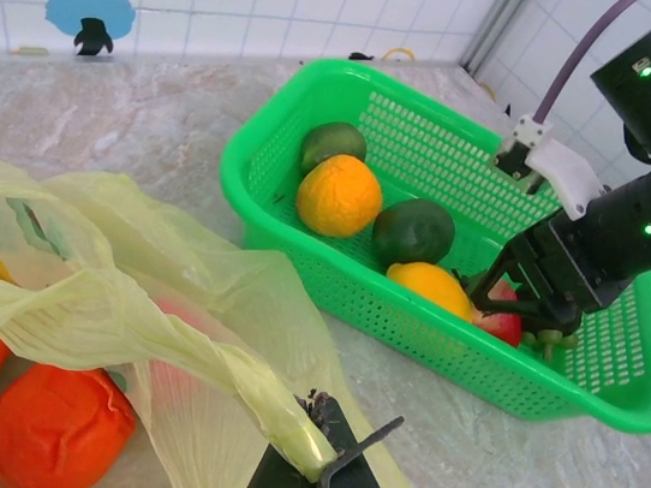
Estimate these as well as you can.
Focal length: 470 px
How far is it from the point at (x=596, y=450) over to the point at (x=315, y=184)? I need it in millimeters.
Answer: 334 millimeters
Depth-wise, which is further back, the point at (x=598, y=355) or the point at (x=35, y=417)?
Answer: the point at (x=598, y=355)
depth from camera for the point at (x=315, y=184)
I need it in millimeters.
Answer: 408 millimeters
